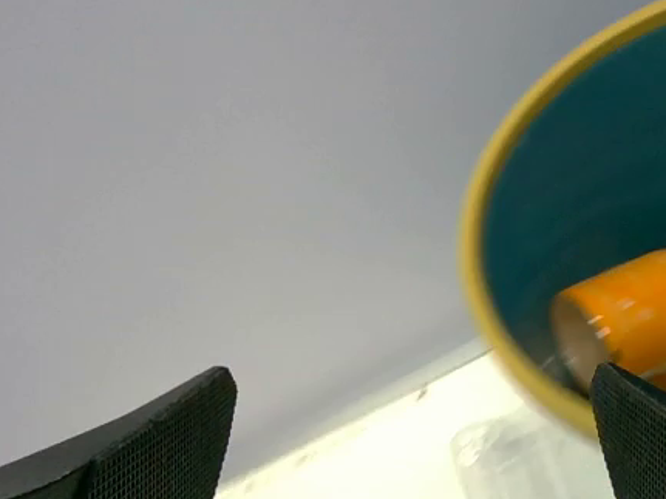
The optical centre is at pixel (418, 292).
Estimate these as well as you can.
Q1. In millimetres, what are the coordinates of the orange bottle in a camera-aligned frame (x right, y forward, z up) whose origin is the gripper's fingertip point?
A1. (125, 166, 7)

